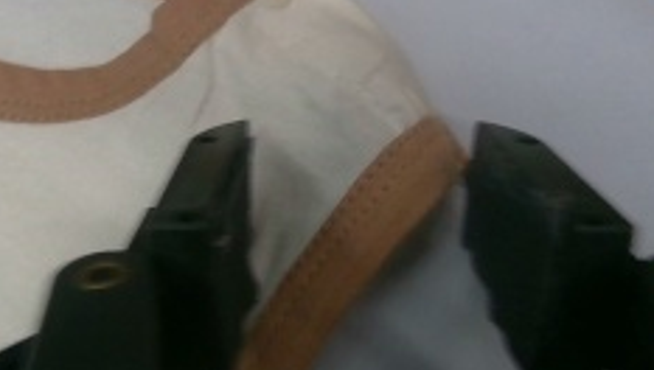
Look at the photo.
[request] What's the depth to the spot at pixel (102, 54)?
[reply] 12.3 centimetres
[request] Next, the distance between the spot at pixel (119, 217) and the spot at pixel (161, 1).
[reply] 5.0 centimetres
[request] I'm trying to figure out if the spot at pixel (119, 217) or the spot at pixel (155, 217) is closer to the camera. Which?
[reply] the spot at pixel (155, 217)
[request] the camera and the spot at pixel (161, 1) more than 6.5 centimetres apart?
[reply] yes
[request] What's the spatial distance between the spot at pixel (644, 166) and the spot at pixel (374, 29)?
[reply] 5.7 centimetres
